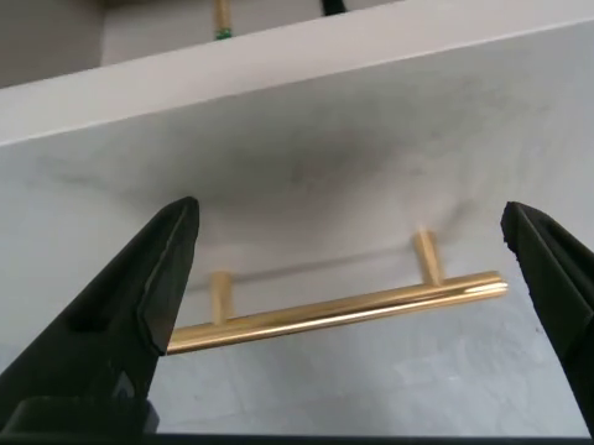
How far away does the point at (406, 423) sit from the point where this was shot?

From the lens, the point at (406, 423) is about 0.548 meters away.

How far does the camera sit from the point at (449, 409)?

The point at (449, 409) is at a depth of 0.543 meters.

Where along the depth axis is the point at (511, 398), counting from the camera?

The image puts the point at (511, 398) at a depth of 0.533 meters.

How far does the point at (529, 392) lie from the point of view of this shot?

The image puts the point at (529, 392) at a depth of 0.531 meters.

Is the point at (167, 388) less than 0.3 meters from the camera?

No.

